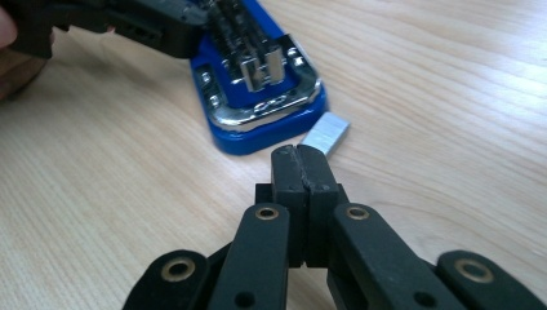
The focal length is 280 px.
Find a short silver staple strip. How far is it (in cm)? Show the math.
Position in the image: (327, 134)
Endpoints: (315, 125), (337, 143)
Size in pixels = √((337 − 315)² + (143 − 125)²) = 28 px
Physical size ≈ 1.2 cm
Distance from the camera = focal length × physical size / size in pixels = 280 × 1.2 / 28 = 12.0 cm
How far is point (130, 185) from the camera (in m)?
0.127
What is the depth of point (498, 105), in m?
0.126
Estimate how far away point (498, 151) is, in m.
0.114
